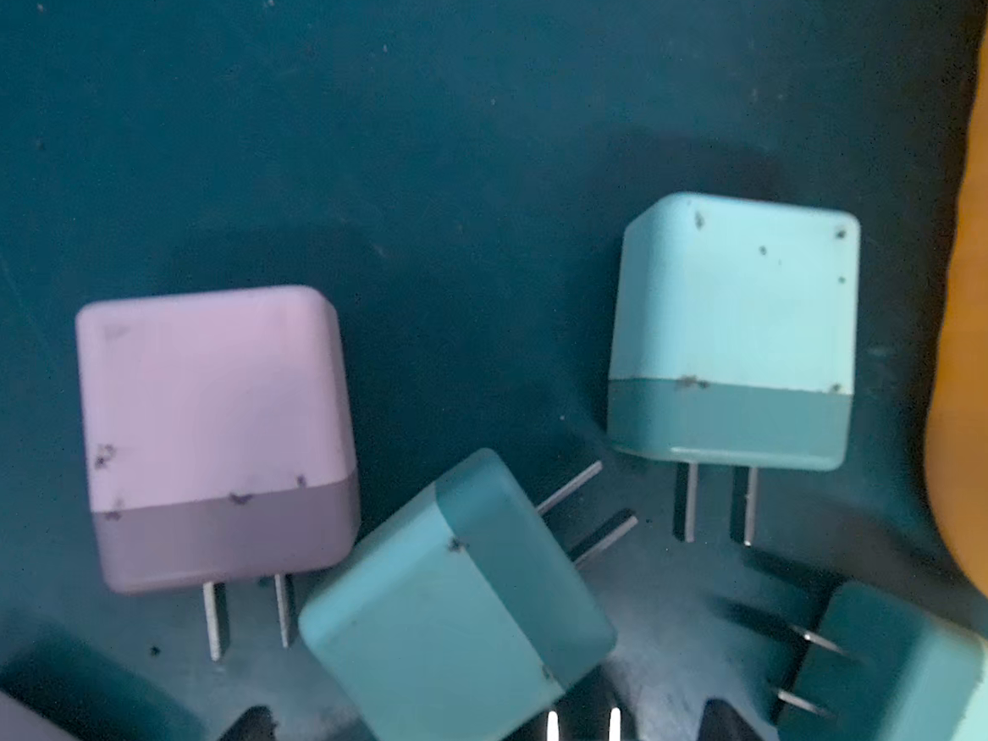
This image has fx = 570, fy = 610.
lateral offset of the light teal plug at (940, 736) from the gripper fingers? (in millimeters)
88 millimetres to the right.
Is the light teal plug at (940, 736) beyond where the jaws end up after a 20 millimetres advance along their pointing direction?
No.
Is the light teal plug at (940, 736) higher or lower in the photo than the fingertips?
Lower.
